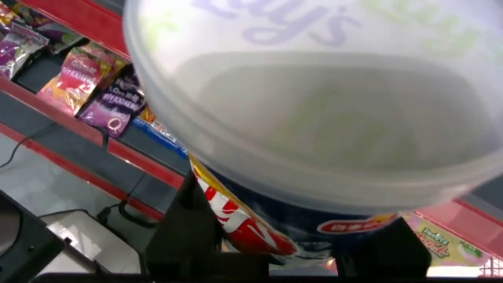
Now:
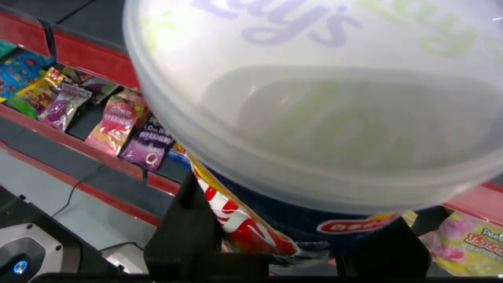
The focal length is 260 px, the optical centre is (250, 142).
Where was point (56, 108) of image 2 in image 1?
[3, 50]
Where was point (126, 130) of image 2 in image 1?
[88, 89]
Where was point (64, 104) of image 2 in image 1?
[13, 47]
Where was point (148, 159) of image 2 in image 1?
[110, 124]
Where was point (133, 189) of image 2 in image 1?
[89, 153]
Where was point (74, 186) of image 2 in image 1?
[19, 142]
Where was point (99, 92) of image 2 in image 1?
[58, 40]
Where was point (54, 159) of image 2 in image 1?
out of view
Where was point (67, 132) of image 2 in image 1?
[14, 81]
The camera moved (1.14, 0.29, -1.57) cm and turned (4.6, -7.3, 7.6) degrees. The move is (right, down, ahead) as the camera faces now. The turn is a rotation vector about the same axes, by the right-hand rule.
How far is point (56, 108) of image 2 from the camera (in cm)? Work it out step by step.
In image 1: (3, 50)
Lens distortion: small
With the camera's turn undone = (3, 50) rotated by (-4.6, 7.3, -7.6) degrees = (56, 108)
Parallax in x = 56 - 56 = 0 px, too small to triangulate
Depth ≈ 74.6 cm
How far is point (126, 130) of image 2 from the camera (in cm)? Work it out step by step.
In image 1: (88, 89)
Lens distortion: small
With the camera's turn undone = (88, 89) rotated by (-4.6, 7.3, -7.6) degrees = (128, 131)
Parallax in x = 128 - 126 = 2 px, too small to triangulate
Depth ≈ 71.1 cm
